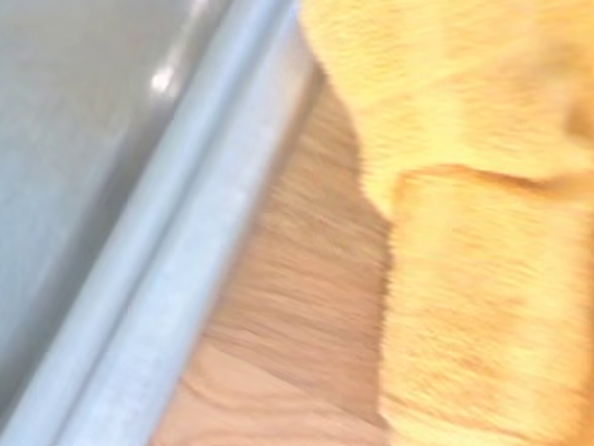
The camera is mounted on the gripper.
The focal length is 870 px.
Give me the depth of the crumpled yellow cloth at (545, 209).
(A) 28.6 centimeters
(B) 8.9 centimeters
(C) 13.1 centimeters
(D) 19.4 centimeters
Answer:
A
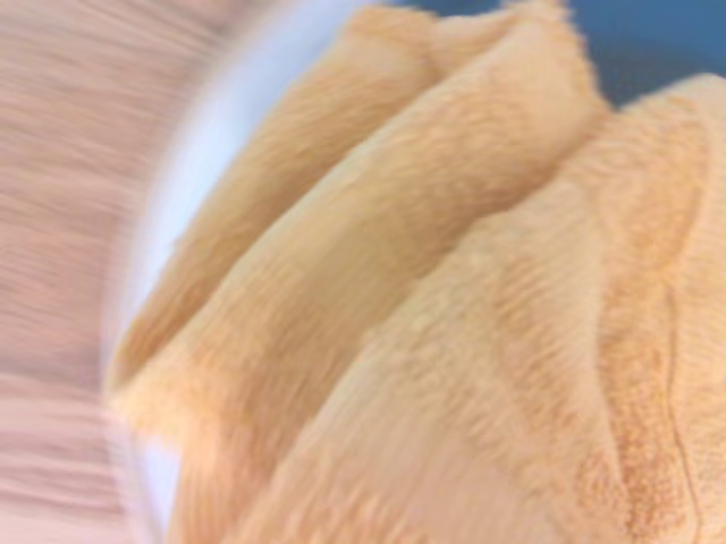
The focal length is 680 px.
Give me the depth of the spot at pixel (102, 64).
(A) 28.8 centimeters
(B) 67.9 centimeters
(C) 18.8 centimeters
(D) 44.2 centimeters
Answer:
C
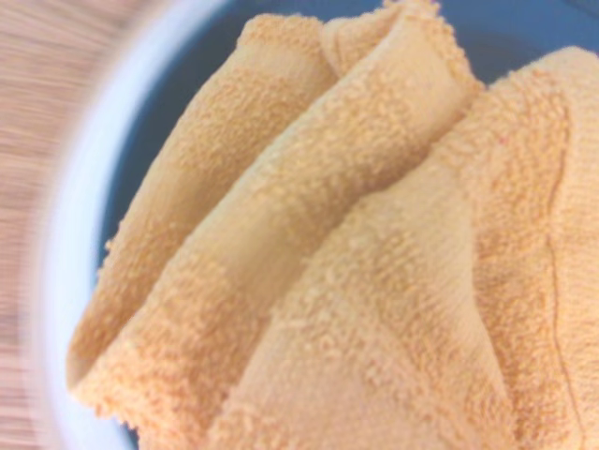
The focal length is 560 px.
Give me the depth of the spot at pixel (1, 304).
(A) 17.8 centimeters
(B) 34.8 centimeters
Answer:
A
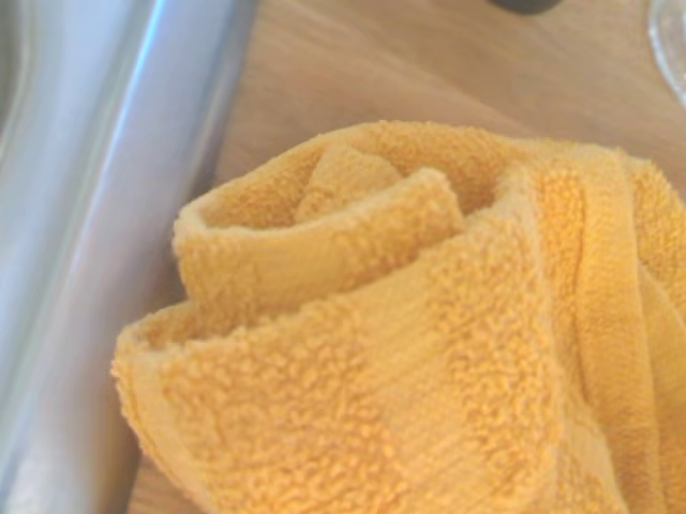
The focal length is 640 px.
Give me the depth of the spot at pixel (309, 24).
(A) 18.8 centimeters
(B) 54.6 centimeters
(C) 32.0 centimeters
Answer:
A
